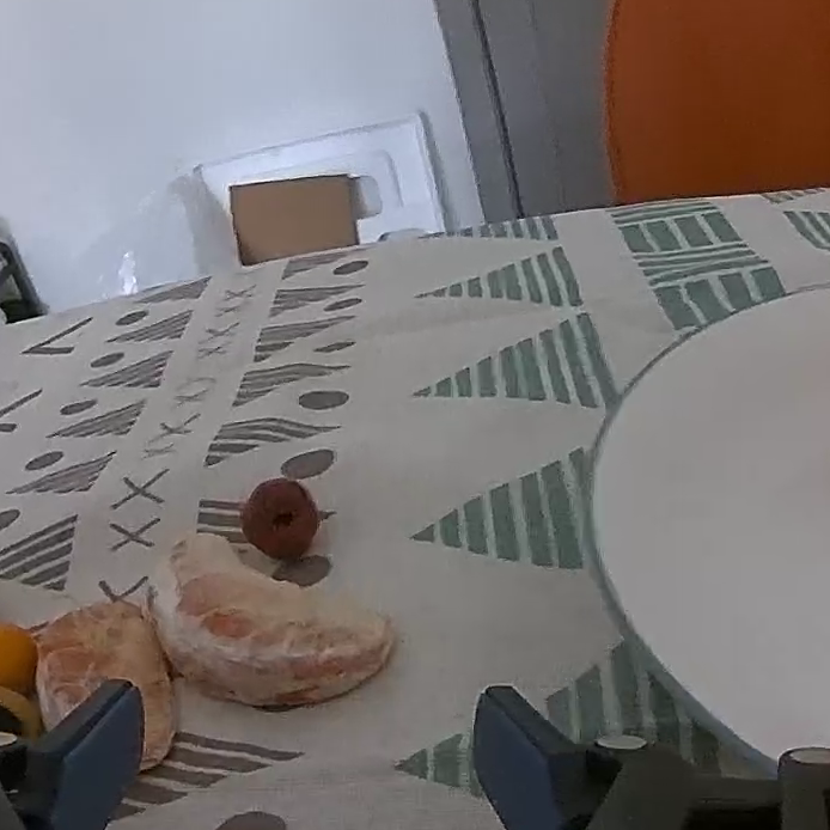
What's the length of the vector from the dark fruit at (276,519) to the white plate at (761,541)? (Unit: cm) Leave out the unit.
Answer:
14.1
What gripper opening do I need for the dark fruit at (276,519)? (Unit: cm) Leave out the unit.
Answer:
2.3
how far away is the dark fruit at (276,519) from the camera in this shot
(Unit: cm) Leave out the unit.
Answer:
27.3
